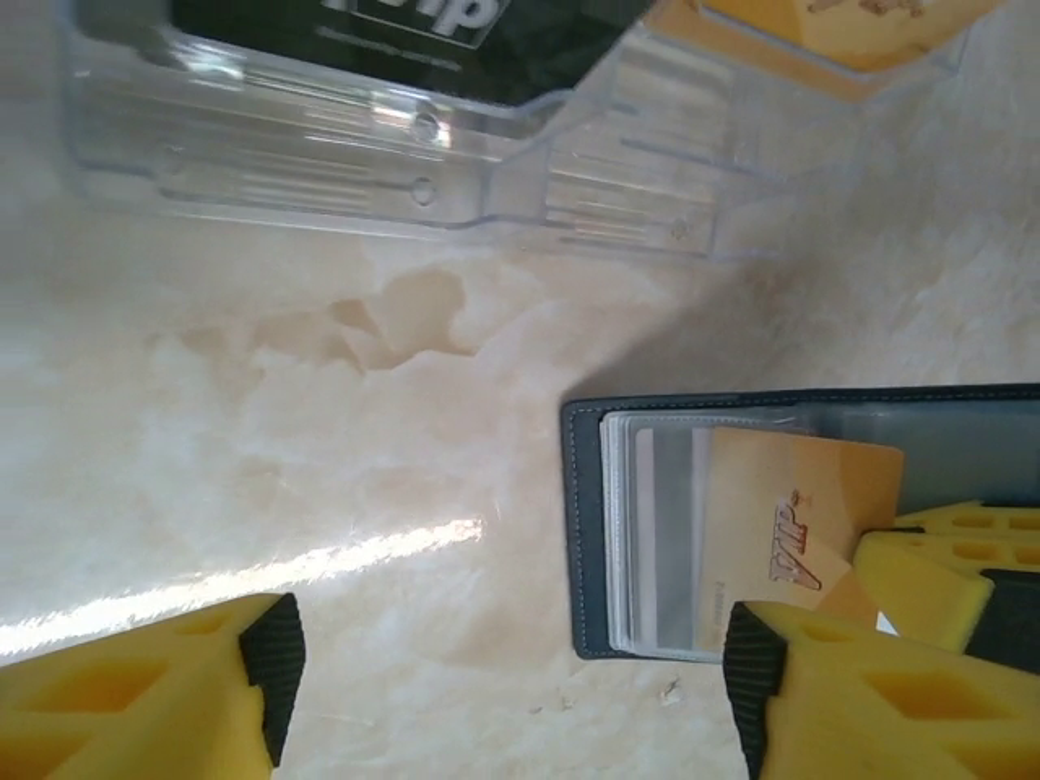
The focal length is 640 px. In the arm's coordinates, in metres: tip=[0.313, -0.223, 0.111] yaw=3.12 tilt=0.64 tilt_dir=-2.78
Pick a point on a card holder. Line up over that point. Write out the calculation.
Card holder: pixel (969, 439)
Where the gripper would land: (309, 454)
Offset right in the image ≈ 0.171 m
Offset up in the image ≈ -0.001 m
Image right, in the arm's axes = (cos(yaw), sin(yaw)) = (cos(3.12), sin(3.12)) = (-1.000, 0.022)
Image up, in the arm's axes = (-sin(yaw), cos(yaw)) = (-0.022, -1.000)
Move = offset right * image right + offset up * image up = 0.171 * (-1.000, 0.022) + (-0.001) * (-0.022, -1.000) = (-0.171, 0.005) m
Target = tip + move = (0.313, -0.223) + (-0.171, 0.005) = (0.142, -0.218) m
Distance to move = sqrt((-0.171)^2 + 0.005^2) = 0.171 m
Lined up already (within 0.02 m)? 0.171 >= 0.02, so no
